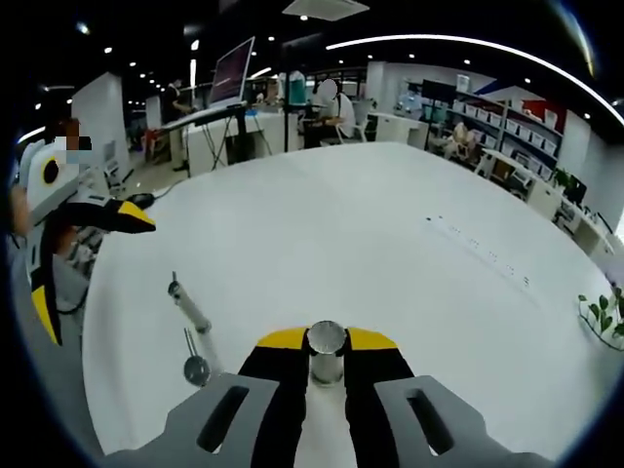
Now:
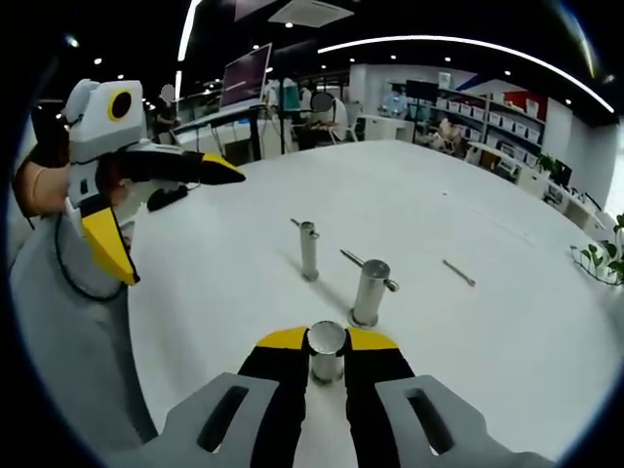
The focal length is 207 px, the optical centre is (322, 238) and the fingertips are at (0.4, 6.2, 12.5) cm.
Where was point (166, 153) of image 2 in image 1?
[92, 204]
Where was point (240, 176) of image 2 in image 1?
[151, 226]
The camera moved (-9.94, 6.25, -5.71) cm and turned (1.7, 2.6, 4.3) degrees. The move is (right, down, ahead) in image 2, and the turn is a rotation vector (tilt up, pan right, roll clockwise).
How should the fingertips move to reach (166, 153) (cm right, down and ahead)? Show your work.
In image 1: (92, 204)
Lens distortion: too large to triangulate
Estimated depth ≈ 14.1 cm
Right of the camera ≈ -14.7 cm
Down from the camera ≈ -8.0 cm
Offset = (right, down, depth) - fingertips = (-14.7, -8.0, 14.1) - (0.4, 6.2, 12.5) = (-15.1, -14.2, 1.6) cm
Would the fingertips close on that exact spot? no
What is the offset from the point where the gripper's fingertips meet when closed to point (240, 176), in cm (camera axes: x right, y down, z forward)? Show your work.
In image 1: (151, 226)
Lens distortion: too large to triangulate
Estimated depth ≈ 18.6 cm
Right of the camera ≈ -8.1 cm
Down from the camera ≈ -6.0 cm
Offset = (right, down, depth) - fingertips = (-8.1, -6.0, 18.6) - (0.4, 6.2, 12.5) = (-8.5, -12.2, 6.1) cm
Would the fingertips close on that exact spot? no
